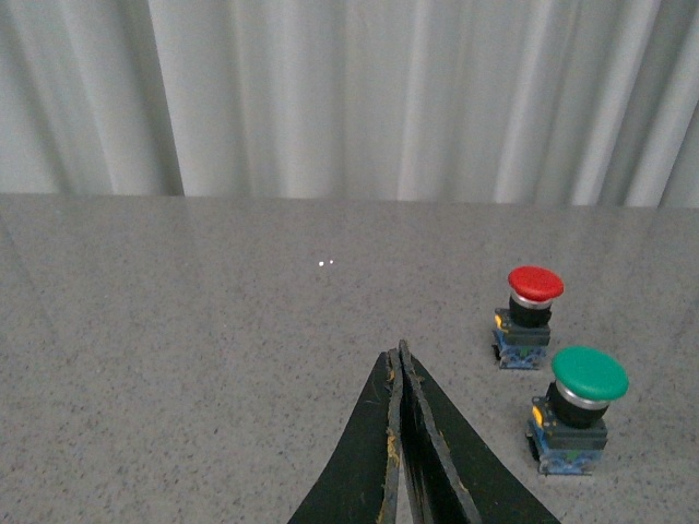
Depth estimate for the red-capped push-button at x=532, y=320, please. Reply in plain English.
Answer: From the viewpoint of this photo, the red-capped push-button at x=532, y=320 is 12.5in away.
The green-capped push-button at x=576, y=411 is it farther from camera than the spot at x=217, y=377? Yes or no?
Answer: No
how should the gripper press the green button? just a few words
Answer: straight down with closed fingertips
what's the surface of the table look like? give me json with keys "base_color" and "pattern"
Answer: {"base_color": "grey", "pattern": "speckled"}
Which is more close to camera, the spot at x=463, y=179 or the spot at x=371, y=243? Reply in plain English.
Answer: Between the spot at x=463, y=179 and the spot at x=371, y=243, the lens is nearest to the spot at x=371, y=243.
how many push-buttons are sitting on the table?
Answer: there are two push-buttons on the table.
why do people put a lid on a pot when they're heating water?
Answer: a lid traps the heat and steam, so the water boils faster.
